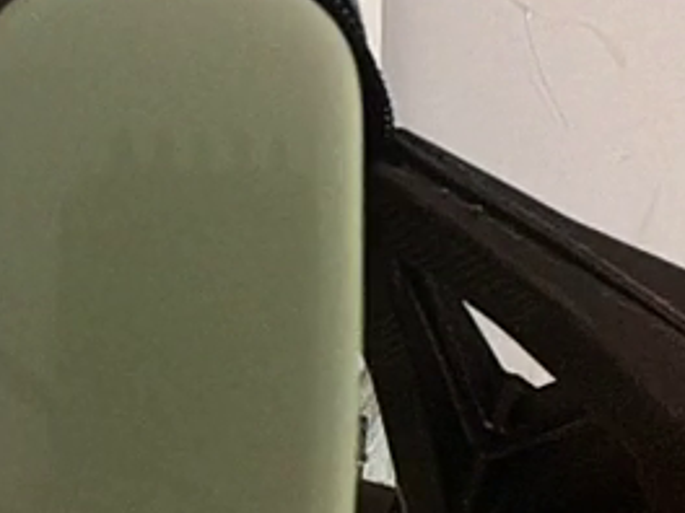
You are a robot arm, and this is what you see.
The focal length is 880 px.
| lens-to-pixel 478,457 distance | 5.9 inches |
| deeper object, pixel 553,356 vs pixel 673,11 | pixel 673,11 |
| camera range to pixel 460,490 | 5.8 inches |
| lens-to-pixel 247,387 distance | 2.2 inches |
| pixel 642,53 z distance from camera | 25.5 inches |
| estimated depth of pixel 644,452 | 5.0 inches |
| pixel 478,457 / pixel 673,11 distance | 22.6 inches |
